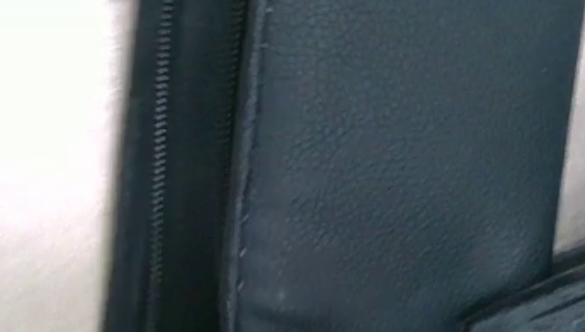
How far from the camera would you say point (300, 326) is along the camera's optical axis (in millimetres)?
158

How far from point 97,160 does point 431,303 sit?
3.33 inches

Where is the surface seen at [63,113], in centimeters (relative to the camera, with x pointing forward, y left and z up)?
(15.9, 4.9, 1.1)

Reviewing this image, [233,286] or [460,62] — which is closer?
[233,286]

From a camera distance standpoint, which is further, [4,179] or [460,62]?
[460,62]

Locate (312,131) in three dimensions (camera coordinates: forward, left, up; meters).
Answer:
(0.159, -0.004, 0.007)

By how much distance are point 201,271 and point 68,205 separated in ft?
0.104

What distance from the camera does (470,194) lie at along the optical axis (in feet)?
0.585

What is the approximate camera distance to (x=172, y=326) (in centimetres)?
15.9

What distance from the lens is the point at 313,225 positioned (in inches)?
6.28

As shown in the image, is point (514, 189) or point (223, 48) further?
point (514, 189)

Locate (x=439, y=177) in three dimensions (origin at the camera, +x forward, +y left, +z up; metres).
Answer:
(0.174, -0.035, -0.003)

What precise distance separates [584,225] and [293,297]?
0.413 ft

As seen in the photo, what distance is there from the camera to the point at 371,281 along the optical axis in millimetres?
166

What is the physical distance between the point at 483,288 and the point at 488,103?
4.6 cm

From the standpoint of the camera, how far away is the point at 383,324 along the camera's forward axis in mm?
168

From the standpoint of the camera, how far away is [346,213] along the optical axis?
0.535ft

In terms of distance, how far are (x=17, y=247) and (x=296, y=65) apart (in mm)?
70

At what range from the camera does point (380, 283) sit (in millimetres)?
168

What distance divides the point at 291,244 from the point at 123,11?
0.063 metres

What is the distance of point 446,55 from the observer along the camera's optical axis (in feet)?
0.573
